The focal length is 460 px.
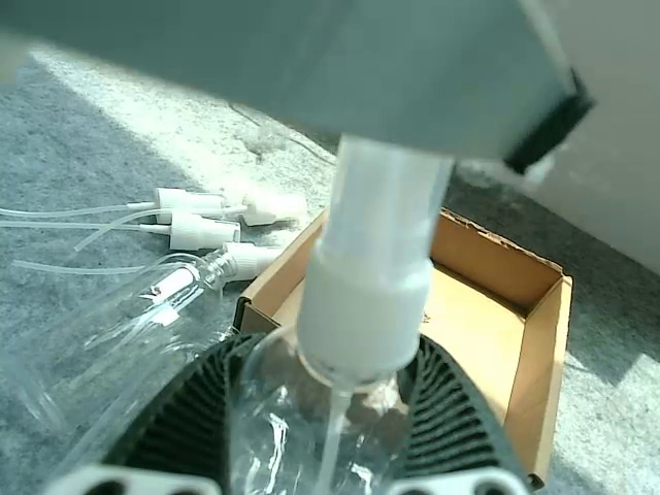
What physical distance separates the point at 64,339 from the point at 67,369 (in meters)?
0.017

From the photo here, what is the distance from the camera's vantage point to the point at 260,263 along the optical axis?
27.3cm

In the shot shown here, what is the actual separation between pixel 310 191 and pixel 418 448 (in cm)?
28.9

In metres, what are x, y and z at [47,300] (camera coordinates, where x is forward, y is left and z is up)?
(0.236, 0.149, -0.027)

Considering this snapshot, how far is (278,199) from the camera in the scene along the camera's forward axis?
315 millimetres

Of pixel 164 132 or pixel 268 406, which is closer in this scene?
pixel 268 406

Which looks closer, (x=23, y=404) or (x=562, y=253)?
(x=23, y=404)

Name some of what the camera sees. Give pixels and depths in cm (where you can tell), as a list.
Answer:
- cardboard box [495,264]: 31.9 cm
- clear bottle [299,434]

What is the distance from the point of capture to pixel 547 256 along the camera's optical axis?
38.7 centimetres

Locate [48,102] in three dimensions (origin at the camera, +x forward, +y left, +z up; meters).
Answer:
(0.357, 0.224, 0.111)

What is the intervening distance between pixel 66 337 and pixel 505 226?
33.2 centimetres

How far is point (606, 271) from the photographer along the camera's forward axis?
393 mm

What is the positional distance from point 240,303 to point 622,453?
0.229m

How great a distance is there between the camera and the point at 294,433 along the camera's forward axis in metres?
0.102

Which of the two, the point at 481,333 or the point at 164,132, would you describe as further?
the point at 164,132

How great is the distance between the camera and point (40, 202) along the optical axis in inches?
11.11

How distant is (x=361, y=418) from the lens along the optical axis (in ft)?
0.336

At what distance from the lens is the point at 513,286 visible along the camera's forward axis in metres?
0.321
